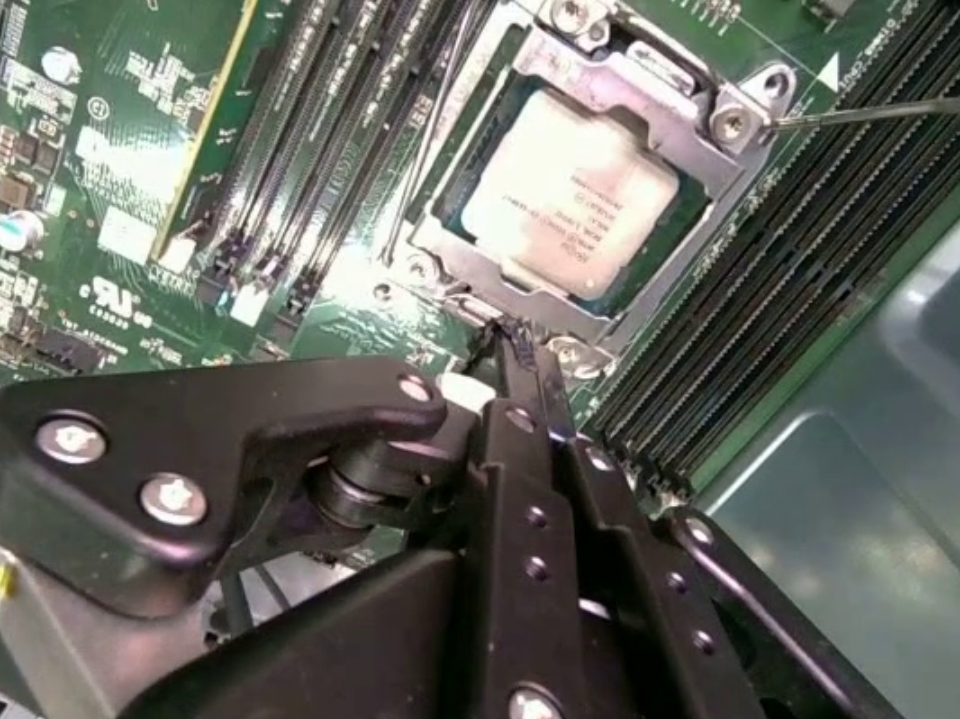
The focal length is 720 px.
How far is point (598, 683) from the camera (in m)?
0.084
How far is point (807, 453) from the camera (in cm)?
20.2
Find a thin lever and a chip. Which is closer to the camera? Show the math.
Thin lever: at (834, 119), depth ~ 15.2 cm
Chip: at (566, 202), depth ~ 17.9 cm
Compare the depths: 15.2 < 17.9
Closer: thin lever
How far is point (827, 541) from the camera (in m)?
0.181
